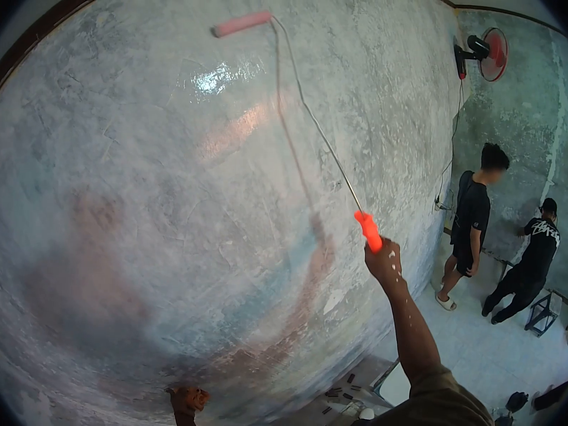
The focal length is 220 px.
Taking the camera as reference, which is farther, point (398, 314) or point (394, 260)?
point (394, 260)

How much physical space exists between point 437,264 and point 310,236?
1.979 metres

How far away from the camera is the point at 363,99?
1.618 ft

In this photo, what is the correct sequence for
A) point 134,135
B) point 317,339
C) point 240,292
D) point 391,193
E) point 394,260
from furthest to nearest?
1. point 317,339
2. point 391,193
3. point 240,292
4. point 394,260
5. point 134,135

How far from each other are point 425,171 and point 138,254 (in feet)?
3.611

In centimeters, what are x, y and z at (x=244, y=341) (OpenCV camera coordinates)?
(-12.0, 39.4, 58.1)

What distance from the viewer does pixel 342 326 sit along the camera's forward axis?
93.7cm

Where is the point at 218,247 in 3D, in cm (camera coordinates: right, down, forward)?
(-13.0, 6.9, 42.2)

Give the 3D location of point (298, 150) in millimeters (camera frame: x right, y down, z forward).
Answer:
(31, -130, 441)

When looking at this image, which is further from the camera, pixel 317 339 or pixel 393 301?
pixel 317 339

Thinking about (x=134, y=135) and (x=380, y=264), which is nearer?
(x=134, y=135)

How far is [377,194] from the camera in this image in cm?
67.4

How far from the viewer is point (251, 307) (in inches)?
21.15

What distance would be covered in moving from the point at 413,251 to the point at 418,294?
1069 mm

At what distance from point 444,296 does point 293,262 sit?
6.976 feet

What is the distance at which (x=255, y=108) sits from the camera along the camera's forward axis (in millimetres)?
357

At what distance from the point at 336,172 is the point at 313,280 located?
32.9cm

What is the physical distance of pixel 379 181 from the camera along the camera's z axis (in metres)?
0.655

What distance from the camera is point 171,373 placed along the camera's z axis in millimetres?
457

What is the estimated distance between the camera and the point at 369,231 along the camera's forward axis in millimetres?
423

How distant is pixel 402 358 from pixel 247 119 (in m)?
0.554

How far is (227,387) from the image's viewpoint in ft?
2.086

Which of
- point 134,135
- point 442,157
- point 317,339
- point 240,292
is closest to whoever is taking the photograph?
point 134,135
